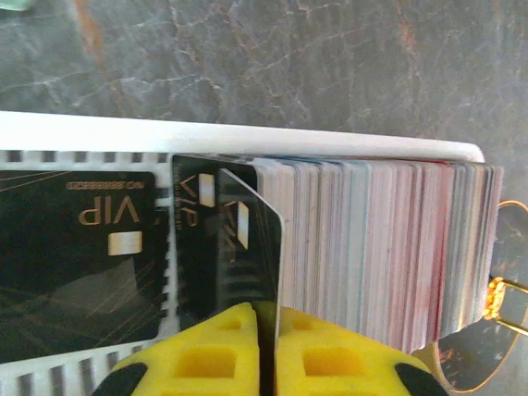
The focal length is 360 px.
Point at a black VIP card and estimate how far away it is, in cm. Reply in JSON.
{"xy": [69, 246], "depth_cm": 12.4}
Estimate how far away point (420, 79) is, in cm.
22.0
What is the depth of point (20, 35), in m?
0.113
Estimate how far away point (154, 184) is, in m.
0.137
